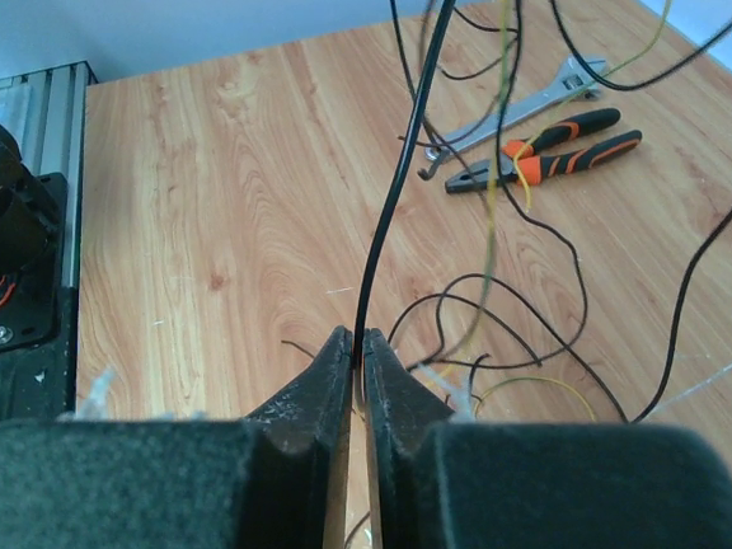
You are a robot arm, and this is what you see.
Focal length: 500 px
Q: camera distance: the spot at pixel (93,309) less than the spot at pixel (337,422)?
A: Nope.
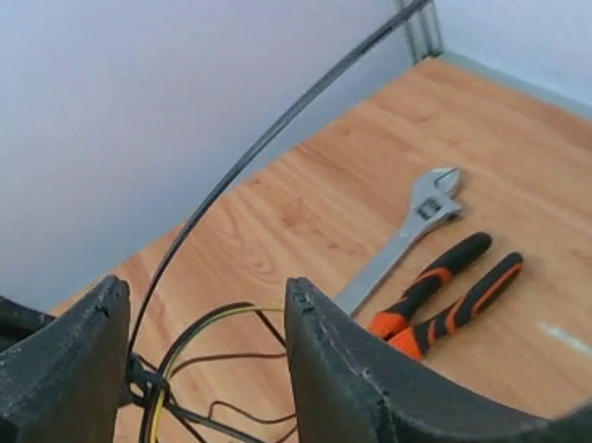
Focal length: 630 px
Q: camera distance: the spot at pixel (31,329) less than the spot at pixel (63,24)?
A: Yep.
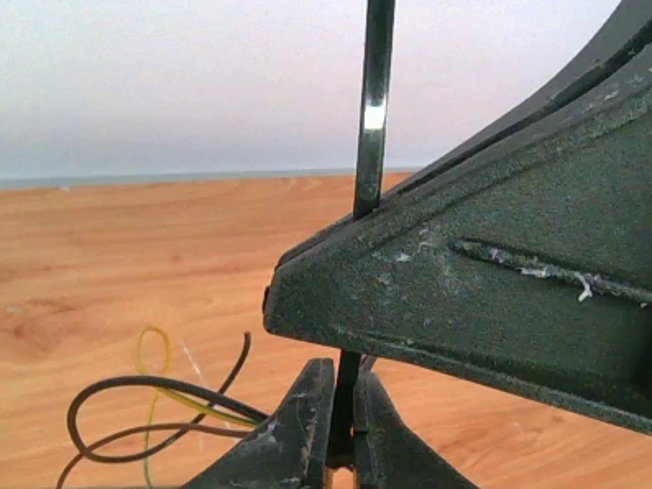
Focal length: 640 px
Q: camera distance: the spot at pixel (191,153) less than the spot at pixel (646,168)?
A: Nope.
